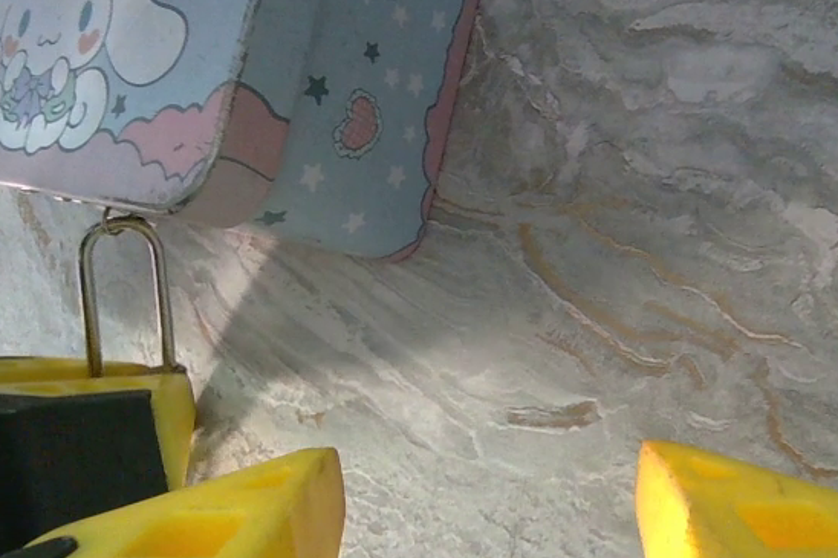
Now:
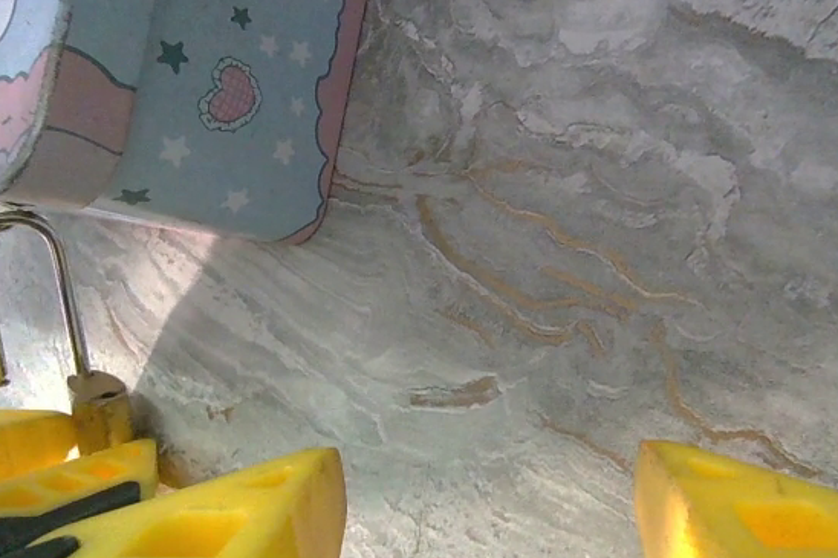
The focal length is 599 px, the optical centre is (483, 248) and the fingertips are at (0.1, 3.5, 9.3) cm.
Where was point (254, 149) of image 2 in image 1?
[373, 174]
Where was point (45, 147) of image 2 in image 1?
[216, 175]
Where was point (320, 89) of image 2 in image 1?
[428, 118]
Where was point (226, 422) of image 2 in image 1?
[316, 426]
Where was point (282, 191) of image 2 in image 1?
[391, 214]
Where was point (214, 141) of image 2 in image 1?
[343, 167]
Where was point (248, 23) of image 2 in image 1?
[377, 57]
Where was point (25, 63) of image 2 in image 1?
[199, 95]
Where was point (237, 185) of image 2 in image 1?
[357, 208]
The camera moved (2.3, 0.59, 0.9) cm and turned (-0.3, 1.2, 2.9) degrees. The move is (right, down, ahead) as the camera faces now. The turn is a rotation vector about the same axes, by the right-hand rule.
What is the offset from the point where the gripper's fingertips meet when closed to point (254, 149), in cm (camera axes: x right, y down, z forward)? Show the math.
In image 1: (373, 174)
Lens distortion: small
With the camera's turn undone = (373, 174) rotated by (0.3, -1.2, -2.9) degrees = (356, 177)
Disparity in x = 356 − 254 = 102 px
Pixels from centre = 356 − 483 = -127 px
Depth = (focal length × move right − pixels from centre × move ahead) / disparity = (599 × 2.3 − (-127) × 0.9) / 102 = (1377.7 − (-114.3)) / 102 = 1492 / 102 = 14.6 cm
Right of the camera = (x − centre x) × depth / focal length = (254 − 483) × 14.6 / 599 = -5.6 cm
Down from the camera = (y − centre y) × depth / focal length = (149 − 248) × 14.6 / 599 = -2.4 cm
Offset = (right, down, depth) − fingertips = (-5.6, -2.4, 14.6) − (0.1, 3.5, 9.3) = (-5.7, -5.9, 5.3) cm
Between the fingers? no
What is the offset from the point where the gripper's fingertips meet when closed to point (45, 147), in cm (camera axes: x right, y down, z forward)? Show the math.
In image 1: (216, 175)
Lens distortion: small
With the camera's turn undone = (216, 175) rotated by (0.3, -1.2, -2.9) degrees = (197, 185)
Disparity in x = 197 − 45 = 152 px
Pixels from centre = 197 − 483 = -286 px
Depth = (focal length × move right − pixels from centre × move ahead) / disparity = (599 × 2.3 − (-286) × 0.9) / 152 = (1377.7 − (-257.4)) / 152 = 1635.1 / 152 = 10.8 cm
Right of the camera = (x − centre x) × depth / focal length = (45 − 483) × 10.8 / 599 = -7.9 cm
Down from the camera = (y − centre y) × depth / focal length = (147 − 248) × 10.8 / 599 = -1.8 cm
Offset = (right, down, depth) − fingertips = (-7.9, -1.8, 10.8) − (0.1, 3.5, 9.3) = (-8.0, -5.3, 1.5) cm
Between the fingers? no
